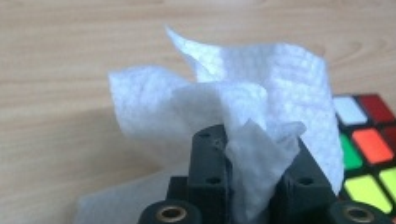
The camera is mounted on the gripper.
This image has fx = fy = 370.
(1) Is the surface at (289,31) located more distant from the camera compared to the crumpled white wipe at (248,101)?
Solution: yes
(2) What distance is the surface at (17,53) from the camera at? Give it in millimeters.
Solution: ~193 millimeters
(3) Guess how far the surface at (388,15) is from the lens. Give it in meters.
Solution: ~0.383 meters
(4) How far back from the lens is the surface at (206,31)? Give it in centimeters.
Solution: ~26.0 centimeters
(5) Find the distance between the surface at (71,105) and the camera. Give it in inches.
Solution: ~7.1 inches
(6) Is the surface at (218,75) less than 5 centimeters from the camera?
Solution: no
